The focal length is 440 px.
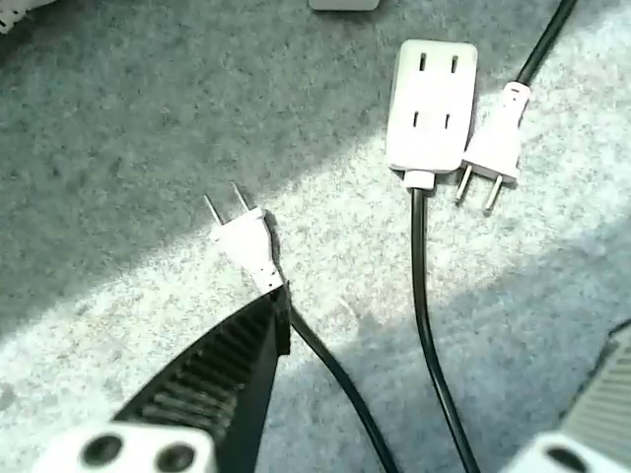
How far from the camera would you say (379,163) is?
0.186 meters

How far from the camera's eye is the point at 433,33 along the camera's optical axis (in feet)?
0.606

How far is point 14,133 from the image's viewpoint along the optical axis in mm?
194

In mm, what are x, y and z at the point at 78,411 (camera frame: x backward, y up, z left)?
(-195, -76, 103)

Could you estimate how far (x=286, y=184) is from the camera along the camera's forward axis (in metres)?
0.188

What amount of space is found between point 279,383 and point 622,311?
0.146 meters

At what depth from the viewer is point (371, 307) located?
0.187 metres

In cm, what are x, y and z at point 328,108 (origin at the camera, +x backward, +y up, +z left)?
(-18.7, 5.4, -0.6)

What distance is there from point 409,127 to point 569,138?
70 millimetres

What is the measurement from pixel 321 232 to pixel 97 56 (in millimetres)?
122

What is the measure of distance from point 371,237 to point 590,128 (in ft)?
0.327

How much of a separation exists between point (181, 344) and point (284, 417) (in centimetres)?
5.4

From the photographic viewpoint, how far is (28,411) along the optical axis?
19.6 centimetres

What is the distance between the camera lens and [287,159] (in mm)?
188

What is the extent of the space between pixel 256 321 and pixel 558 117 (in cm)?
15.1

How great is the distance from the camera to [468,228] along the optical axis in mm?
185

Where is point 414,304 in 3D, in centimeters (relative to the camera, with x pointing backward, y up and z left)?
(-18.6, -2.8, -4.1)

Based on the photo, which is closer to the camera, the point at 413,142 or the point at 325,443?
the point at 413,142

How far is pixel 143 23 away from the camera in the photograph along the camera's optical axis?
191 millimetres

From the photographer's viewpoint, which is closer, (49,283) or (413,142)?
(413,142)
